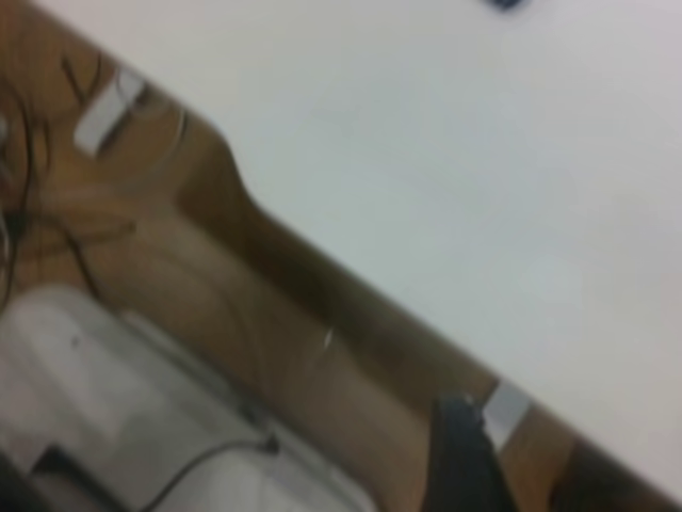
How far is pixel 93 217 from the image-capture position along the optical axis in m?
1.34

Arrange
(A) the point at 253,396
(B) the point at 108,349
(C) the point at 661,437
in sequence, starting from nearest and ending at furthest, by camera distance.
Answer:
(C) the point at 661,437 → (B) the point at 108,349 → (A) the point at 253,396

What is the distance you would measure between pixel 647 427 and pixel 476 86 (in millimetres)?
214

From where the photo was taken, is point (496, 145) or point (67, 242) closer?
point (496, 145)

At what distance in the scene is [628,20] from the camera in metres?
0.39

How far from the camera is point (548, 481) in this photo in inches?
44.36

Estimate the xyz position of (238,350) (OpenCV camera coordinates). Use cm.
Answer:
(-18.7, 17.2, 125.4)

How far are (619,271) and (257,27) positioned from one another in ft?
0.87

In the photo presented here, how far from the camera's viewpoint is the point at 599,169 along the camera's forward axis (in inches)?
14.76

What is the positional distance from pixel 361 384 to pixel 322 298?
18.1cm

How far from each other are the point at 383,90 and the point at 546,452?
0.92m

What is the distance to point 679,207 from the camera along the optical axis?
1.199ft

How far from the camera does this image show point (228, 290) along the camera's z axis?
1280 mm

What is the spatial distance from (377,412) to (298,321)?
0.23m

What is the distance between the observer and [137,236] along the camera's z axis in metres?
1.32

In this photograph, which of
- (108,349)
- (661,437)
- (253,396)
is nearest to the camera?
(661,437)

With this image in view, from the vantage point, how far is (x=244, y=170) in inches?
15.76

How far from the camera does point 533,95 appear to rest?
1.270 ft

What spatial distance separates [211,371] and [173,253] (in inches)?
9.97

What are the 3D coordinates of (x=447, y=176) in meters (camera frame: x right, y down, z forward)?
(0.066, -0.050, 0.384)

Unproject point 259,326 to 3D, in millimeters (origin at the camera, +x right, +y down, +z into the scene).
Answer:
(-147, 127, 1259)

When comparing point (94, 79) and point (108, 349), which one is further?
point (94, 79)
